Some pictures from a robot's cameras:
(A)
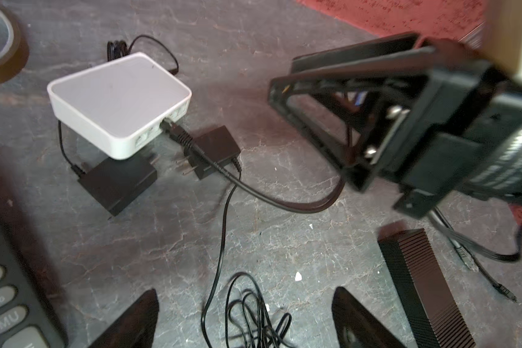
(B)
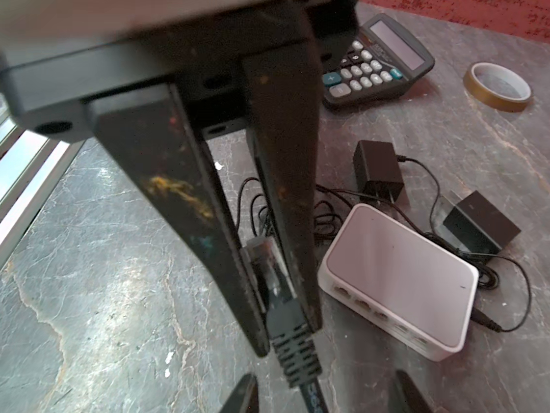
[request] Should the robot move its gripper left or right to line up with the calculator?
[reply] right
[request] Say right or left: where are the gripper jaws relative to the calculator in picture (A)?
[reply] right
